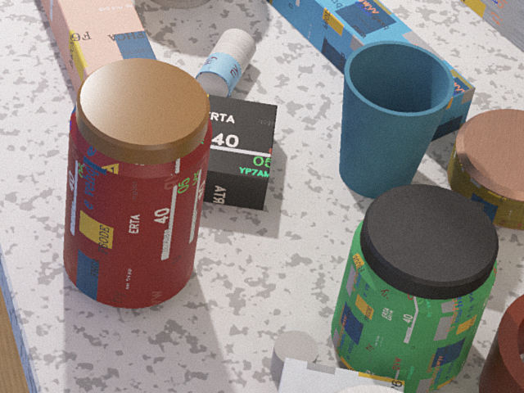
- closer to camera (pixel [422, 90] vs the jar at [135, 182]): The jar at [135, 182].
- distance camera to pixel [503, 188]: 97.4 centimetres.
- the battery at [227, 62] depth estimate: 103.7 centimetres.
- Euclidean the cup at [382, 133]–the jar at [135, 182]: 18.9 centimetres.
